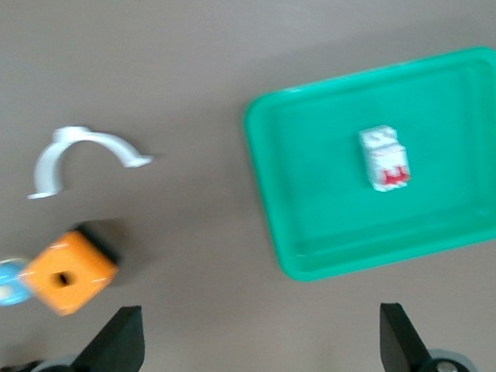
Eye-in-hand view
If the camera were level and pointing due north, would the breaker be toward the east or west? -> East
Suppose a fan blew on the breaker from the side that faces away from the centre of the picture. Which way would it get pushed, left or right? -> Left
